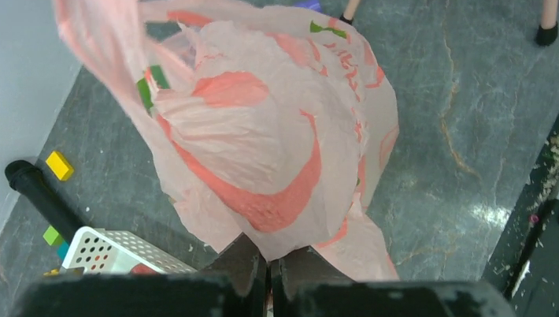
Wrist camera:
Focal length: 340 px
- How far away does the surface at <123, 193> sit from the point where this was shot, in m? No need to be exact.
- 0.54 m
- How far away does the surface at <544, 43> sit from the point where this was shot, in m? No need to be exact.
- 0.41 m
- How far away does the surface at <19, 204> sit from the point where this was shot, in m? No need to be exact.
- 0.60 m
